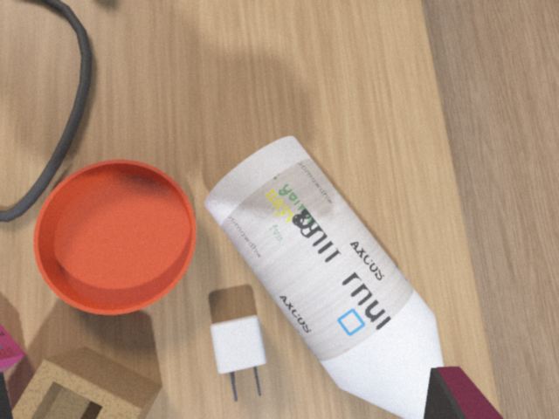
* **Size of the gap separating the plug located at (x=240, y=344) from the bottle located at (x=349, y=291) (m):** 0.012
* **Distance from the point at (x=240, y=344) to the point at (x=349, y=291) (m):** 0.066
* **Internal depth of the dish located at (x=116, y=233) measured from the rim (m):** 0.015
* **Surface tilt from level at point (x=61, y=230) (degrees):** 1
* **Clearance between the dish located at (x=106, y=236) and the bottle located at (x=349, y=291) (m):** 0.008
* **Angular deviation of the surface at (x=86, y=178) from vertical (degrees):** 8
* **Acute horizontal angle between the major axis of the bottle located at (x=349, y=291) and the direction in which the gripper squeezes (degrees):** 53
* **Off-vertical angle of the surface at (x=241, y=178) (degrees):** 68
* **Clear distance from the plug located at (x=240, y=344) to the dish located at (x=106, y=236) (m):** 0.029
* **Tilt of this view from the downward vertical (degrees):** 14
